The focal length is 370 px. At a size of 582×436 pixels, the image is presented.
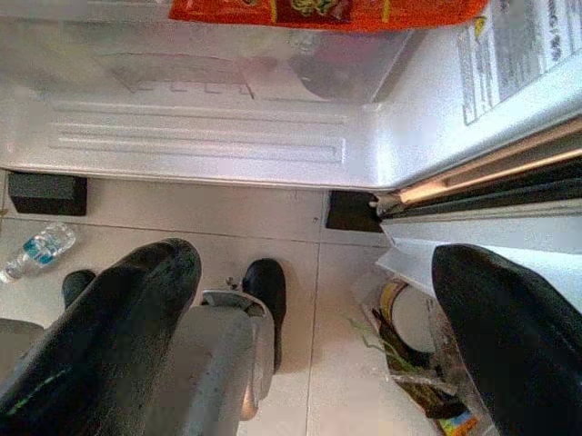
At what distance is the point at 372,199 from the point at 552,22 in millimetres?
434

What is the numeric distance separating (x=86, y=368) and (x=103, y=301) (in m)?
0.012

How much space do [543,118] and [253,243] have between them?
52.5cm

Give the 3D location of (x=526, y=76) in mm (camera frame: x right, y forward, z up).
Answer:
(130, 200, 75)

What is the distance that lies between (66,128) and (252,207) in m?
0.325

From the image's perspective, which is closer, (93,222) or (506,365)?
(506,365)

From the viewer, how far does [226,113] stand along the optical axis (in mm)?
570

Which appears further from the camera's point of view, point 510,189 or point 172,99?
point 172,99

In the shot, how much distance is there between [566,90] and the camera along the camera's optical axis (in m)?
0.172

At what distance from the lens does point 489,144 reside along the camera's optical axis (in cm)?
24.6

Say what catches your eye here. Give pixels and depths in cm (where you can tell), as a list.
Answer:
- printed sticker [514, 50]: 21.2 cm
- water bottle [36, 250]
- orange packet [327, 10]
- tiled floor [300, 228]: 65.9 cm

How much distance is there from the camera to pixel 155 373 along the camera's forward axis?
8.1 centimetres

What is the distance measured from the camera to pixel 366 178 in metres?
0.556

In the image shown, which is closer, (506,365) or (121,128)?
(506,365)

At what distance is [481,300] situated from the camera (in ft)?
0.263

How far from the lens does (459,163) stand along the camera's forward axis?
300 millimetres

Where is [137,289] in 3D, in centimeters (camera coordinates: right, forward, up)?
(-2.8, 7.0, -1.4)

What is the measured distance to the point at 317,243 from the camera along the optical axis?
2.156 ft
